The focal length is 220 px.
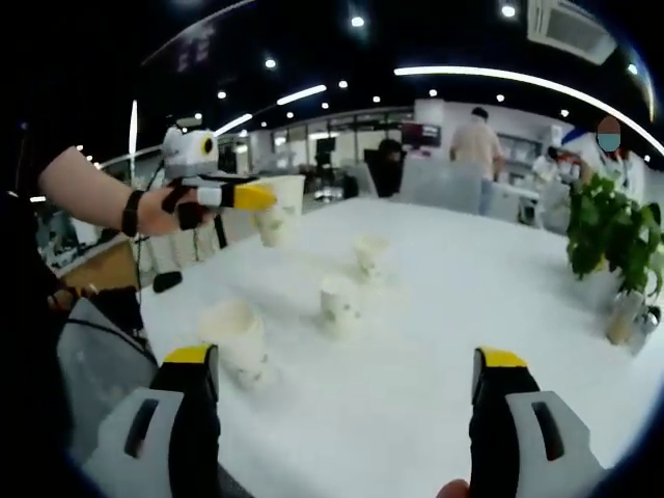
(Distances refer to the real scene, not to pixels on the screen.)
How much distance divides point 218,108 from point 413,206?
5.38 meters

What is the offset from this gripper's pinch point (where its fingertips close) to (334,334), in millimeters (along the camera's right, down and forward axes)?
(-24, 67, 188)

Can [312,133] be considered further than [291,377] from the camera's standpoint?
Yes

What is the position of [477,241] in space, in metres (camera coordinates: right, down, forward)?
(0.454, -0.039, 0.645)

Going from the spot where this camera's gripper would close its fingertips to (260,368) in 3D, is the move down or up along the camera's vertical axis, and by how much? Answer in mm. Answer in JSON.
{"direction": "down", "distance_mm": 83}

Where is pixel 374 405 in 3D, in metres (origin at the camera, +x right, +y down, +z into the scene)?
(0.036, 0.177, 0.211)

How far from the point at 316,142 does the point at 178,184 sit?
501.7 cm

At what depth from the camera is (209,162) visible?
249 mm

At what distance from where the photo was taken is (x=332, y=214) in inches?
38.64

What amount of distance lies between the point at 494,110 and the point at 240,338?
5522 mm

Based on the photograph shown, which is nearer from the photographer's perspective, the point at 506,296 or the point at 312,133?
the point at 506,296

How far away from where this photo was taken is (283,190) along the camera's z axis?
0.24 m

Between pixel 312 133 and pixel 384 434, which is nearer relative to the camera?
pixel 384 434

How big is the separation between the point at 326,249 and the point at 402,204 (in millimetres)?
675

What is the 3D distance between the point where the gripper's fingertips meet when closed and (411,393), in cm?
16.4

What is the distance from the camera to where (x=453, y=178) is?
977 mm

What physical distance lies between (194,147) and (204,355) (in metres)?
0.26

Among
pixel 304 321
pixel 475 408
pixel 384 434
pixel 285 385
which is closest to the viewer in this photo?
pixel 475 408

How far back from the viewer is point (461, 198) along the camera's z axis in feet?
3.20

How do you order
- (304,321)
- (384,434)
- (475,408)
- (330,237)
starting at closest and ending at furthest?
(475,408), (384,434), (304,321), (330,237)

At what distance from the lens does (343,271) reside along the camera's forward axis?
20.00 inches

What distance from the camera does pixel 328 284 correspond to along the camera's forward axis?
1.011 ft

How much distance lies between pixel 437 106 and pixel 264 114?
4371 millimetres

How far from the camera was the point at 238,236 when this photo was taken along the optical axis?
316.5 cm

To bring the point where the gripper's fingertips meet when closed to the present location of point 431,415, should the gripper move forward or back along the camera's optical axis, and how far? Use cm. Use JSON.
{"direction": "forward", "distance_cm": 5.8}

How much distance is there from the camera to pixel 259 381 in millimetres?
232

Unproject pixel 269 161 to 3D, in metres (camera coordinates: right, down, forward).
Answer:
(-1.926, -2.387, 5.174)
